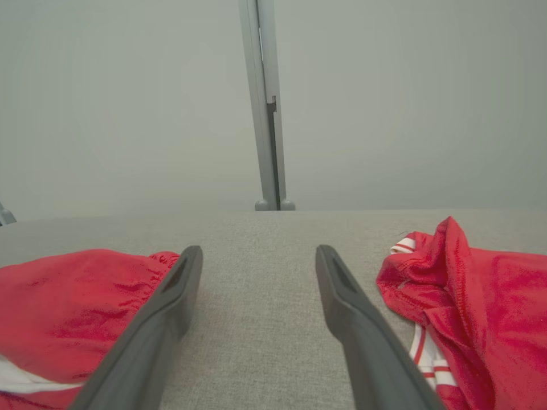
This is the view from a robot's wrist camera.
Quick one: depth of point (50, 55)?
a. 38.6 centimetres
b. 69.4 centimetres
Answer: b. 69.4 centimetres
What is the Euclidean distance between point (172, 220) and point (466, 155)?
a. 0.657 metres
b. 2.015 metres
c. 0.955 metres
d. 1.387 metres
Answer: a. 0.657 metres
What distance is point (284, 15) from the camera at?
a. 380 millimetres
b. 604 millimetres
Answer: b. 604 millimetres
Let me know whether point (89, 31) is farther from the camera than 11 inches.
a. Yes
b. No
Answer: a. Yes
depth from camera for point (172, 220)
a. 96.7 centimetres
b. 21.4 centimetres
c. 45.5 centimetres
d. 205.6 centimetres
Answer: c. 45.5 centimetres
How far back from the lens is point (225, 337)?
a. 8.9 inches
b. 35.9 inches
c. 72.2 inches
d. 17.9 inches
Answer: a. 8.9 inches
